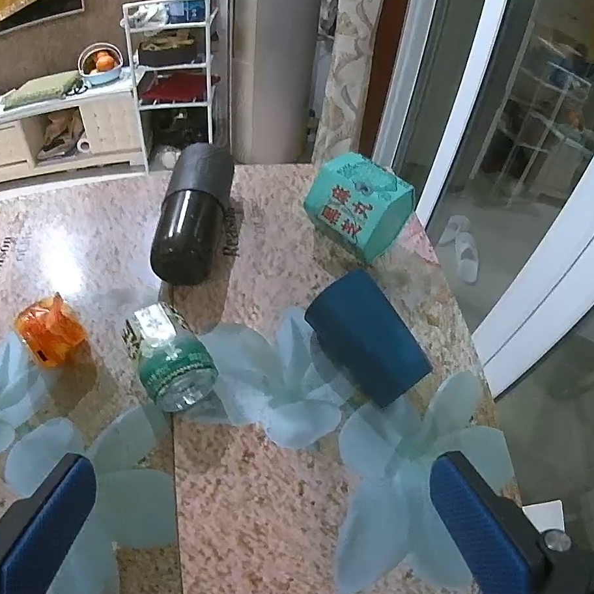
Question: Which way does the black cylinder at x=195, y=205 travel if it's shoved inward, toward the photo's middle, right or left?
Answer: right

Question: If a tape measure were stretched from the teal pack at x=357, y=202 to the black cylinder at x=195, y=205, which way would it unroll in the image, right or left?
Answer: left

